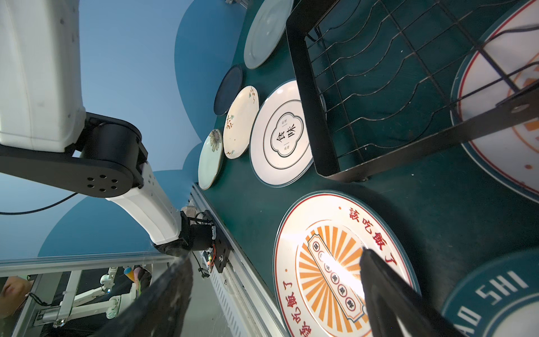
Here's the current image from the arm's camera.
The remaining forward travel before the fingers are even with the teal lettered plate seen at (491, 307) is 0.016 metres.
In the wrist camera view, aligning the jaws with the teal lettered plate seen at (491, 307) takes a move of 0.168 metres to the right and 0.075 metres down.
To line the gripper up with the white flower-outlined round plate seen at (279, 146), it needs to move 0.021 metres to the right.
The along-axis distance from the fingertips to the white flower-outlined round plate seen at (279, 146) works out to 0.289 metres.
